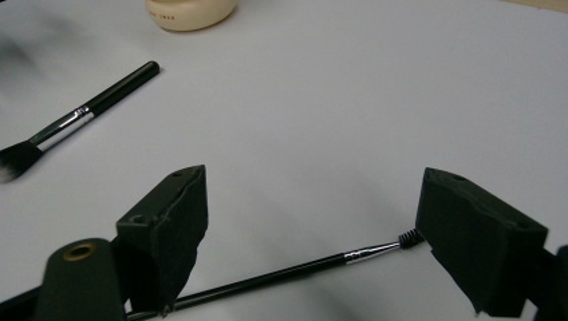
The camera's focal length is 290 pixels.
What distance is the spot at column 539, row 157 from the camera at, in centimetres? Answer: 17.5 cm
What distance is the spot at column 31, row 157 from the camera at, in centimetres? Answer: 21.5 cm
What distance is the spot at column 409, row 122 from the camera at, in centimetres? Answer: 20.4 cm
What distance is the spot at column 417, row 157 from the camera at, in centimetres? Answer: 18.6 cm
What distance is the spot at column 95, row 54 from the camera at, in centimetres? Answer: 31.6 cm
